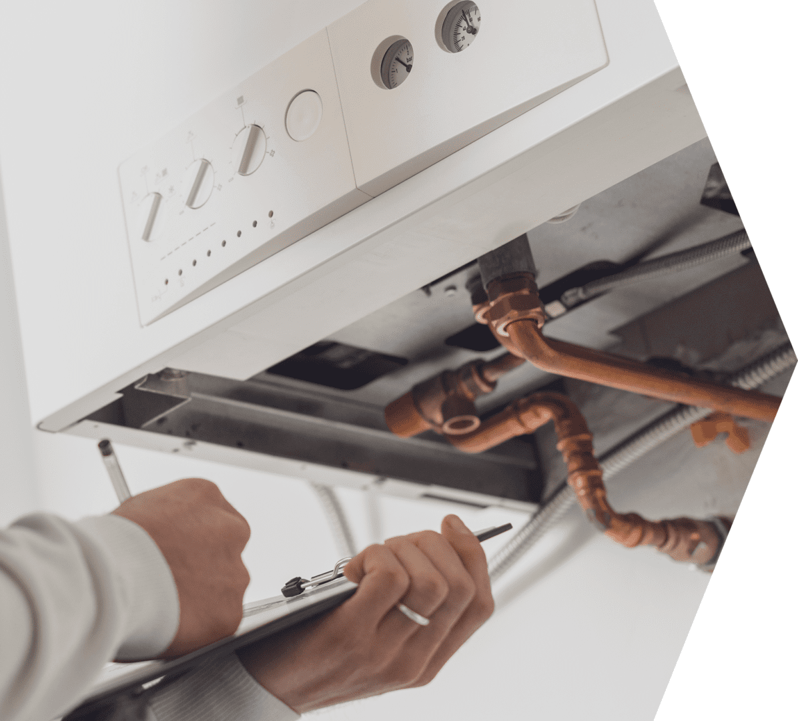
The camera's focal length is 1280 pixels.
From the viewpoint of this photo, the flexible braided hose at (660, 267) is 0.874m away.
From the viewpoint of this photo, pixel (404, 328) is 0.942m away.
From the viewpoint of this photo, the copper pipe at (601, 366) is 0.844m away.
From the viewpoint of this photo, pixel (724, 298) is 1.011m away.
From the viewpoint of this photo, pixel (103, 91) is 0.889m away.
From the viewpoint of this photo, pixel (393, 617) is 0.652m away.
